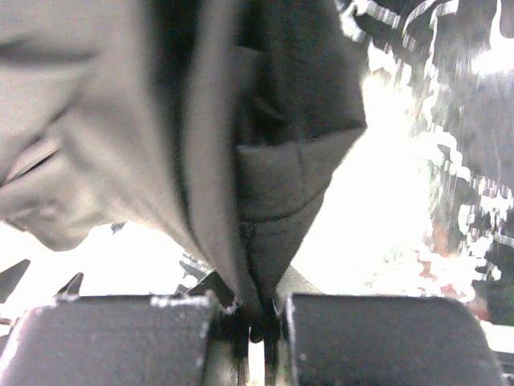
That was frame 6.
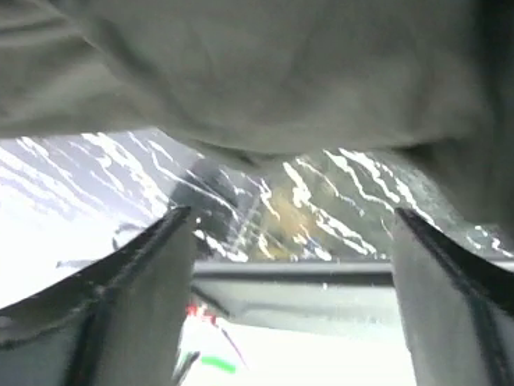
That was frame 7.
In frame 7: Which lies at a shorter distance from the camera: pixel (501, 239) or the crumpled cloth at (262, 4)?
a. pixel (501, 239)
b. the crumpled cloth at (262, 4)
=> b.
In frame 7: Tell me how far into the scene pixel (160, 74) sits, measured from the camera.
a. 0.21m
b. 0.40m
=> a.
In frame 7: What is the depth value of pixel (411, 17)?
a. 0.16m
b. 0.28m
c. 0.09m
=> a.
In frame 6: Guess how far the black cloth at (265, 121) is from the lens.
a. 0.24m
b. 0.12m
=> b.
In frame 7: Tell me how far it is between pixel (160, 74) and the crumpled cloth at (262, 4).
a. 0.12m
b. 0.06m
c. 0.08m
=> b.
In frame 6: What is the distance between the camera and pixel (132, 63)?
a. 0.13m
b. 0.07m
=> a.
